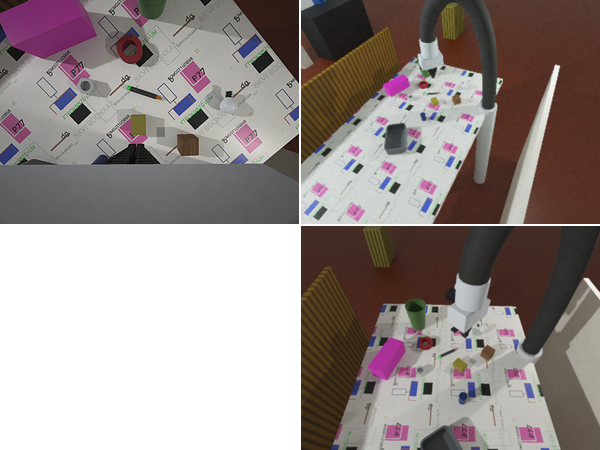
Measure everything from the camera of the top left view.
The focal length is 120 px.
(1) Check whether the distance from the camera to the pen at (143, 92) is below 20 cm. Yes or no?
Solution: no
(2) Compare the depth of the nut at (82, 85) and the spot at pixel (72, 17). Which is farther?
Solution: the nut at (82, 85)
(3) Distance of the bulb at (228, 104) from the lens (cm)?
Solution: 24.5 cm
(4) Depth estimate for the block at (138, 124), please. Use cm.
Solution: 25.3 cm
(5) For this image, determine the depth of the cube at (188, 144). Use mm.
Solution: 244 mm
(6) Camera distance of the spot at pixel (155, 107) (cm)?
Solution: 27.3 cm
